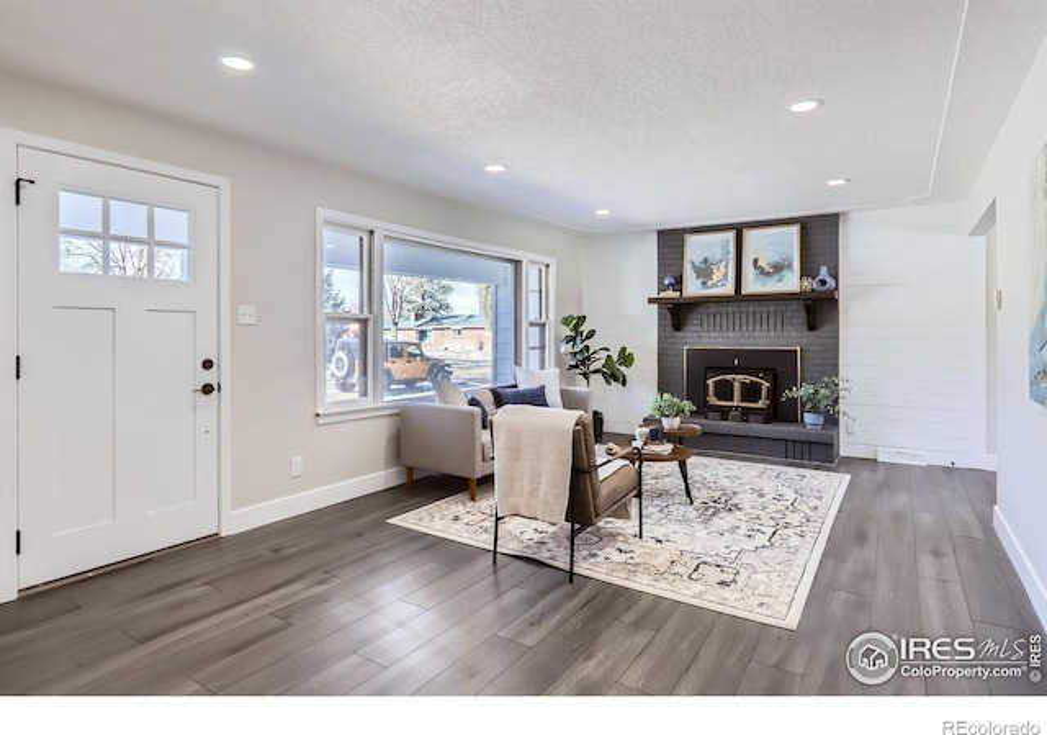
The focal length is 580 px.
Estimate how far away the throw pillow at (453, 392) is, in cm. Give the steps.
Opposite edges: (435, 394), (466, 394)
Physical size ≈ 25.1 cm
Apparent size = 466 − 435 = 31 px
Distance = focal length × physical size ÷ apparent size = 580 × 25.1 ÷ 31 = 469.6 cm
